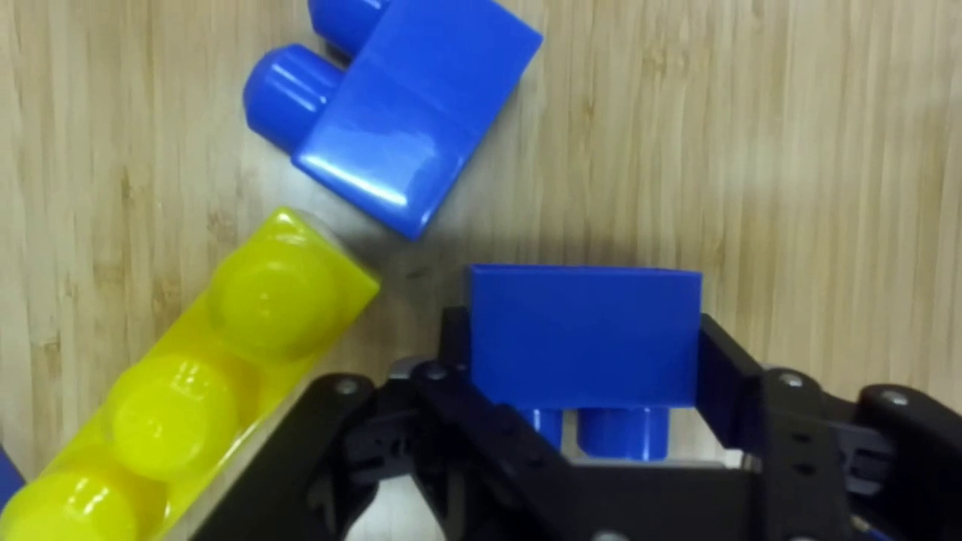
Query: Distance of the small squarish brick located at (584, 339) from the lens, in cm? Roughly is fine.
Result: 14
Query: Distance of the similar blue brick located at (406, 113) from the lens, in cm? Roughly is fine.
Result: 14
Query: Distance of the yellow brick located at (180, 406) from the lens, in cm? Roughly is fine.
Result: 11
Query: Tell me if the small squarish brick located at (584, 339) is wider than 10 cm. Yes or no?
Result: No.
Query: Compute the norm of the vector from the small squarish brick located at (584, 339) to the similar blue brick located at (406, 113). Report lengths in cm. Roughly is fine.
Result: 7
